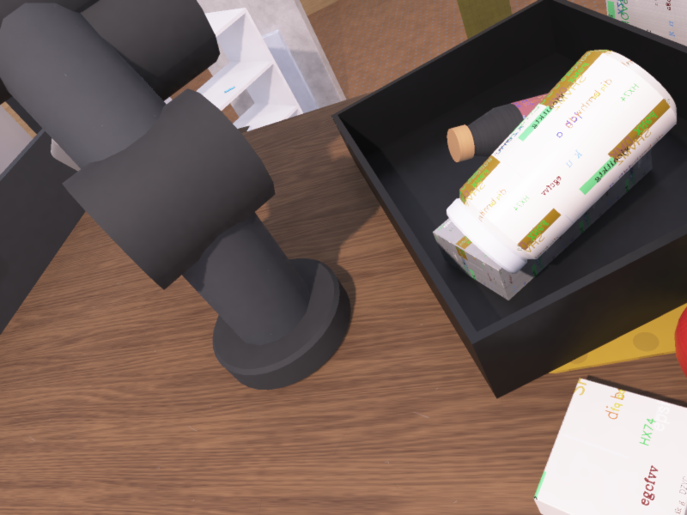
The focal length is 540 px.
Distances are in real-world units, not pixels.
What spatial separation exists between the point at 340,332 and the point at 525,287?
6.77 inches

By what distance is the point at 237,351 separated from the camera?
0.52 m

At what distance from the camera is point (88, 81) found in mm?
386

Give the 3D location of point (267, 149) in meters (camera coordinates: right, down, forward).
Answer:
(-0.120, -0.170, 0.851)

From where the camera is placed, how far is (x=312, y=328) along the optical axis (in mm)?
495

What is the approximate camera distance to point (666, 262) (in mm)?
363

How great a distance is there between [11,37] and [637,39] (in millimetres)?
544

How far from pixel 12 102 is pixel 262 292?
182.9 cm

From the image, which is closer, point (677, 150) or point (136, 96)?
point (136, 96)

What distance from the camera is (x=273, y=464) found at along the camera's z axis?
1.493ft

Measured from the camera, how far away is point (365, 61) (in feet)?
9.09

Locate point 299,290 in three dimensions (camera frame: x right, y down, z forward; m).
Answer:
(-0.042, 0.031, 0.506)

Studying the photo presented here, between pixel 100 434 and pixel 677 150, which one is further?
pixel 100 434

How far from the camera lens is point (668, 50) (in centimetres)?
49.1

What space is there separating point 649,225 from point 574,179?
142 mm

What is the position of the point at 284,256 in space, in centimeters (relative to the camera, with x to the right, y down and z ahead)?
(-5.5, -0.1, 50.2)

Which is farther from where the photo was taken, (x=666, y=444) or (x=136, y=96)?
(x=136, y=96)

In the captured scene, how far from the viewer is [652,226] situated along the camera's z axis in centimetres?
45.3

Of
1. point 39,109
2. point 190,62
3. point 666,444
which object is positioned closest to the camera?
point 666,444

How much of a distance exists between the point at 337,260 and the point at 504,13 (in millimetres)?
1470

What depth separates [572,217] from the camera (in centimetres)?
37.8

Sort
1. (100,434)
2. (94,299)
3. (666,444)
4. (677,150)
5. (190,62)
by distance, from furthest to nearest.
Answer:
(94,299) > (100,434) > (677,150) > (190,62) > (666,444)

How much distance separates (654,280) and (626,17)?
38.3cm
